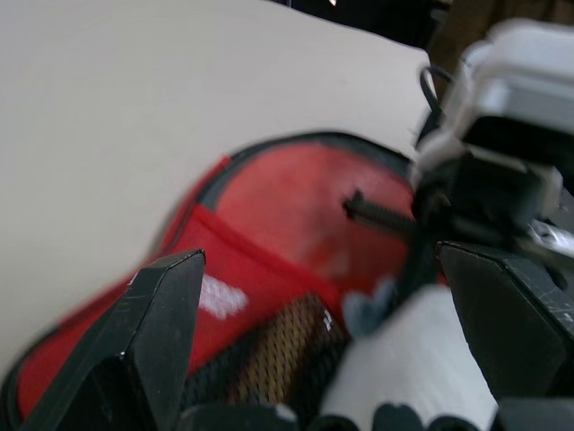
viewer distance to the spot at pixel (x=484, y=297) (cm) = 8.1
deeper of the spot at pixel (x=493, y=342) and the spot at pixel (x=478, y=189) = spot at pixel (x=478, y=189)
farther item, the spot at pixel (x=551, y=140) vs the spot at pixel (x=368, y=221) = spot at pixel (x=368, y=221)
